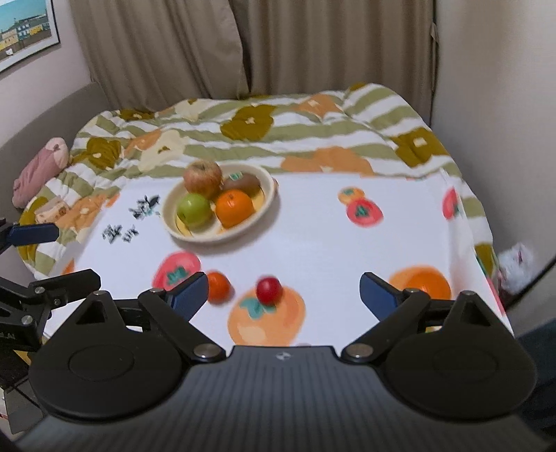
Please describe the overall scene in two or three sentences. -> The scene is an indoor seating area in which a table stands before a seat draped with a patterned green, orange and white cover. Curtains hang in the background, and a pink cushion rests on the left. Black gripper parts occupy the lower foreground.
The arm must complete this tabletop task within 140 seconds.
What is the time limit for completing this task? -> 140 seconds
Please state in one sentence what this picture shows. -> The picture shows a robot gripper's view of an indoor table with a white covering, on which a bowl and several round, fruit-like objects are placed.
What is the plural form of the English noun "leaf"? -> Leaves
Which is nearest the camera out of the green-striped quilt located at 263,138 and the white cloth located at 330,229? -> The white cloth.
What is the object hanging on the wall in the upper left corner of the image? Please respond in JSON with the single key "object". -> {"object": "framed picture"}
